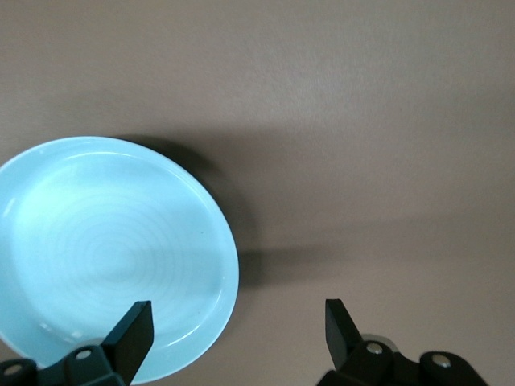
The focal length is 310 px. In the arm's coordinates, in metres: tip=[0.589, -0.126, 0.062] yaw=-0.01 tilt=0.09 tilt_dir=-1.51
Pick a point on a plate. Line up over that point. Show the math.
Plate: at (109, 227)
Spot straight below the gripper: (243, 254)
Gap right in the picture ≈ -0.096 m
Gap up in the picture ≈ 0.024 m
Picture right, in the arm's axes = (cos(yaw), sin(yaw)) = (cos(-0.01), sin(-0.01)) = (1.000, -0.010)
Picture up, in the arm's axes = (-sin(yaw), cos(yaw)) = (0.010, 1.000)
Move = gap right * picture right + gap up * picture up = -0.096 * (1.000, -0.010) + 0.024 * (0.010, 1.000) = (-0.096, 0.025) m
Target = tip + move = (0.589, -0.126) + (-0.096, 0.025) = (0.493, -0.101) m
Distance to move = sqrt((-0.096)^2 + 0.025^2) = 0.099 m
Lined up before moving (within 0.02 m)? 0.099 >= 0.02, so no
